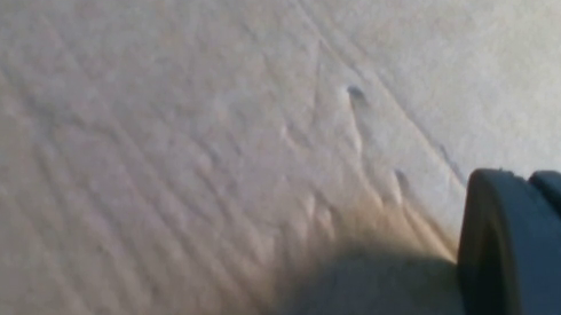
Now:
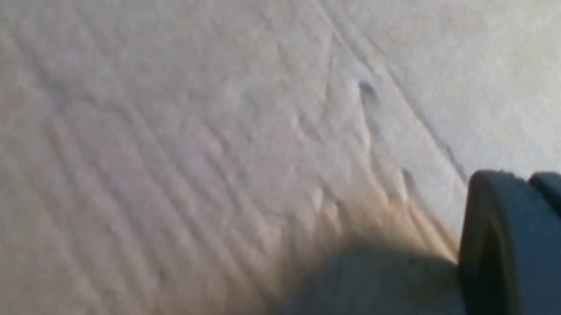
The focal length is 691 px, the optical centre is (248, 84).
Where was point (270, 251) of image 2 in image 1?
[264, 261]
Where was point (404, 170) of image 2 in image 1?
[398, 171]
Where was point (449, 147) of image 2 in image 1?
[441, 147]
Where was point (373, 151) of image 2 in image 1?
[365, 155]
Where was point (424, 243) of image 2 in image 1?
[421, 244]
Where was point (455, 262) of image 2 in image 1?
[454, 262]
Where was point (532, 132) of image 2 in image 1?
[527, 127]
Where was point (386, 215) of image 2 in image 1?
[381, 218]
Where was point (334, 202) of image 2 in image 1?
[327, 208]
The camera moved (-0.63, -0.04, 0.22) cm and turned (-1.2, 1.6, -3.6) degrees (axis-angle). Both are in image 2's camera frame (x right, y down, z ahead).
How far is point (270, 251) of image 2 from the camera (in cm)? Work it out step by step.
In image 1: (264, 261)
Lens distortion: small
Without the rotation = (264, 261) rotated by (1.2, -1.6, 3.6) degrees = (234, 246)
Shift in x = 234 - 270 = -36 px
Pixels from centre = 234 - 248 = -14 px
Depth = (focal length · move right - pixels from centre · move ahead) / shift = (691 · (-0.63) - (-14) · 0.22) / (-36) = (-435.33 - (-3.08)) / (-36) = -432.25 / (-36) = 12.0 cm
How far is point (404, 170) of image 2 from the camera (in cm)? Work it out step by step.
In image 1: (398, 171)
Lens distortion: small
Without the rotation = (398, 171) rotated by (1.2, -1.6, 3.6) degrees = (372, 164)
Shift in x = 372 - 404 = -32 px
Pixels from centre = 372 - 248 = 124 px
Depth = (focal length · move right - pixels from centre · move ahead) / shift = (691 · (-0.63) - 124 · 0.22) / (-32) = (-435.33 - 27.28) / (-32) = -462.61 / (-32) = 14.5 cm
